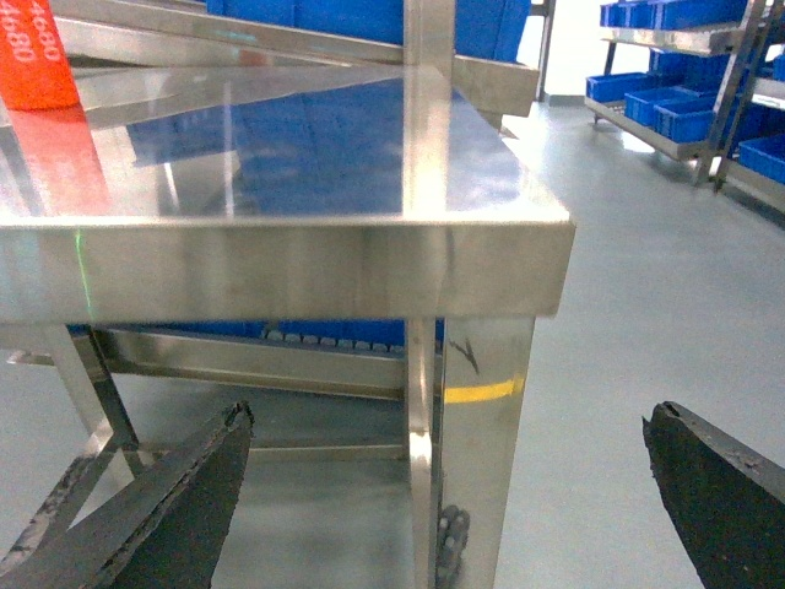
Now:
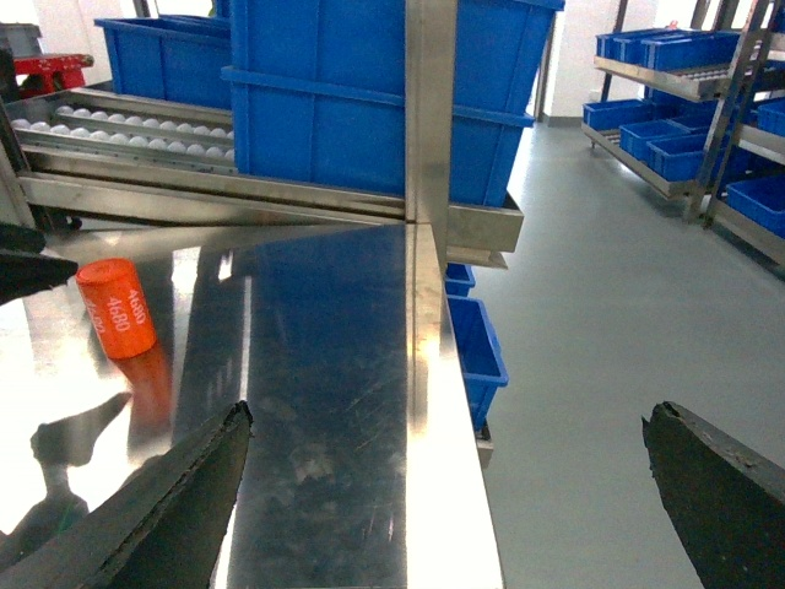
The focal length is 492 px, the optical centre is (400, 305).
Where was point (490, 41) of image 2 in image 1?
out of view
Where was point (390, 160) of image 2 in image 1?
[386, 0]
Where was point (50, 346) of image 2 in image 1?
out of view
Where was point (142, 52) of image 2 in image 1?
out of view
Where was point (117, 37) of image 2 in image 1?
out of view
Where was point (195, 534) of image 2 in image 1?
on the gripper
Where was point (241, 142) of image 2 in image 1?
out of view
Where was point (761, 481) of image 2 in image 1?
on the gripper
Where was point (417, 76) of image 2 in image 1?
out of view
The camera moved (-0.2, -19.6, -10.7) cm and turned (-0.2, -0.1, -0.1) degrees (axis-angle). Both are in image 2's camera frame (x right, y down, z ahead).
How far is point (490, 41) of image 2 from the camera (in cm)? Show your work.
Match in image 1: out of view, so can't triangulate
Depth ≈ 69.7 cm
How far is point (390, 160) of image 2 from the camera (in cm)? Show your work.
Match in image 1: (386, 0)
Lens distortion: small
With the camera's turn undone = (386, 0) rotated by (0.2, 0.1, 0.1) degrees = (387, -2)
Shift in y = -2 − 160 = -162 px
Pixels from centre = -2 − 305 = -307 px
Depth = (focal length × move down − pixels from centre × move ahead) / shift = (492 × (-19.6) − (-307) × (-10.7)) / (-162) = (-9643.2 − 3284.9) / (-162) = -12928.1 / (-162) = 79.8 cm
